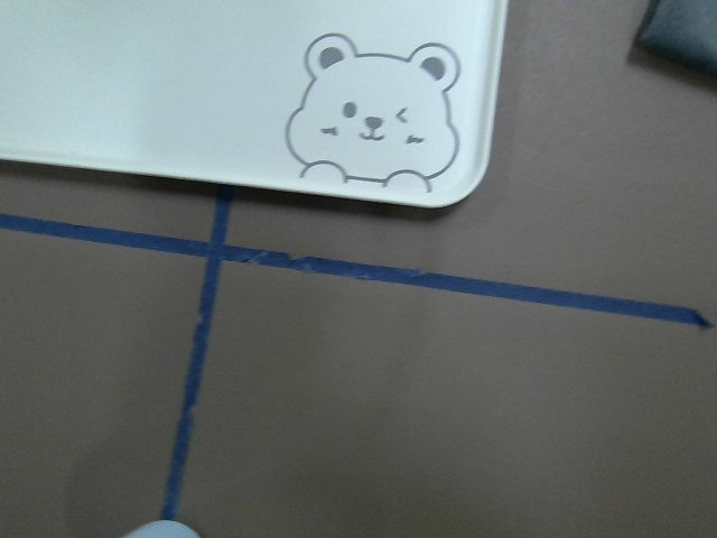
The surface at (342, 146) appears at a camera distance of 34.2 cm.
The surface at (599, 387) appears at a camera distance of 32.9 cm.
In camera coordinates, the surface at (35, 150) has a depth of 34.8 cm.
Along the camera's viewing axis, the surface at (615, 260) is 33.4 cm out.
The estimated depth of the surface at (643, 476) from the camera is 32.5 cm.
The actual distance between the surface at (615, 260) and the surface at (308, 442) is close to 23.0 cm.
Looking through the camera, the surface at (308, 442) is about 33.3 cm away.
